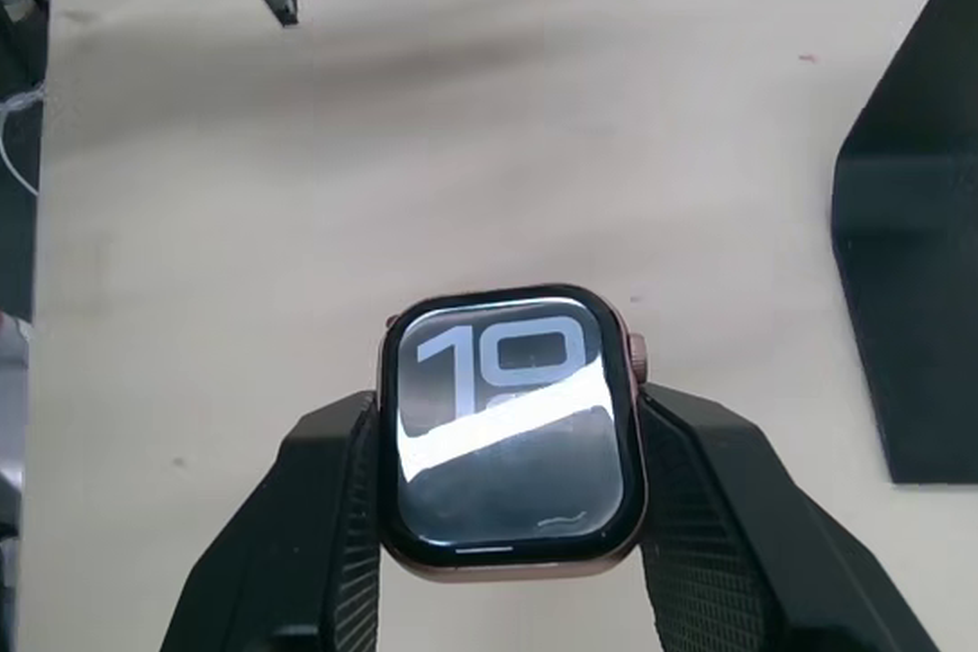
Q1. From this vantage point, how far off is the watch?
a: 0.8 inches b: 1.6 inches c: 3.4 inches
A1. c

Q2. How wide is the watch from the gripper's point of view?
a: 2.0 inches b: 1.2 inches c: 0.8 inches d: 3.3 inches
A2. b

